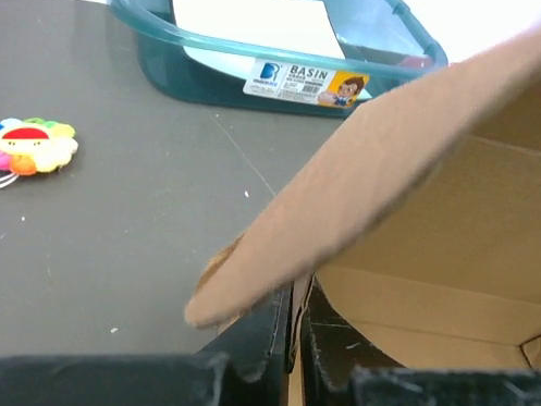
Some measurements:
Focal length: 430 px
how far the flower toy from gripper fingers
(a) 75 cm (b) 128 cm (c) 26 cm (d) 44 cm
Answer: c
